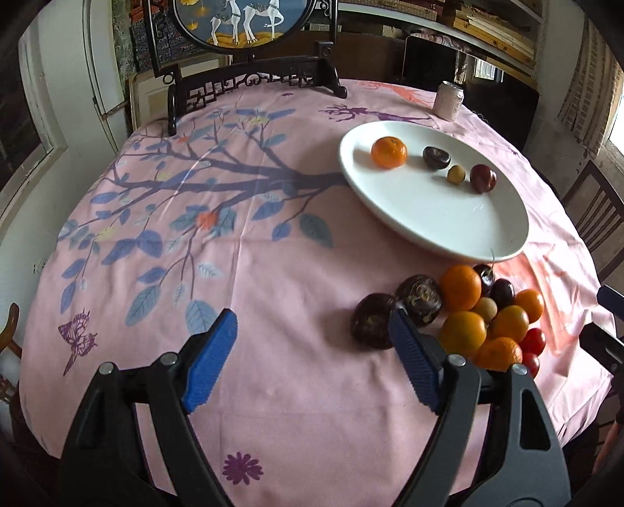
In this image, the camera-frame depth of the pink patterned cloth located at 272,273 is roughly 192 millimeters.
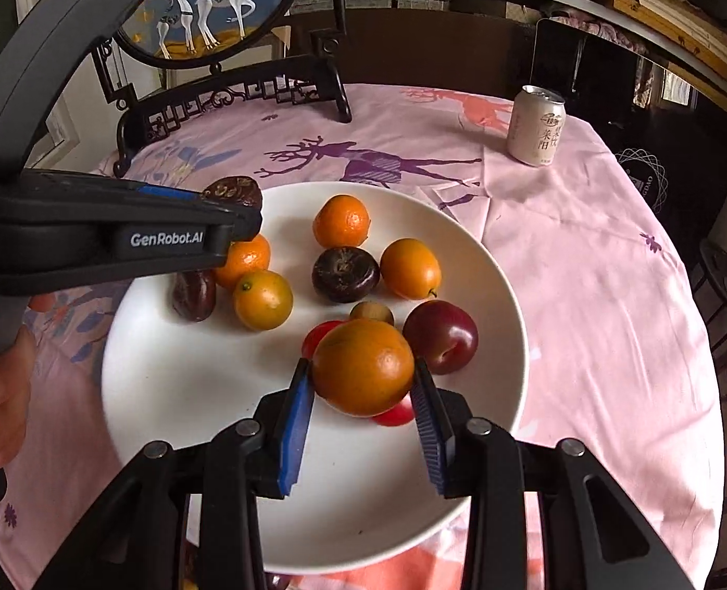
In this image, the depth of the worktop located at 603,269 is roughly 215 millimeters.
